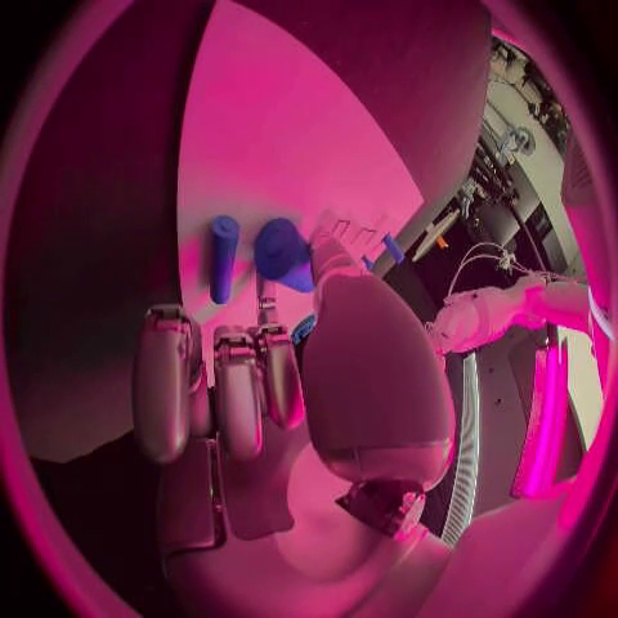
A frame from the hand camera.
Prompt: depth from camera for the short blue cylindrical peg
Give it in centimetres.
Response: 8.3 cm.

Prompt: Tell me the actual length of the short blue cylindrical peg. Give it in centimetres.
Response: 4.8 cm.

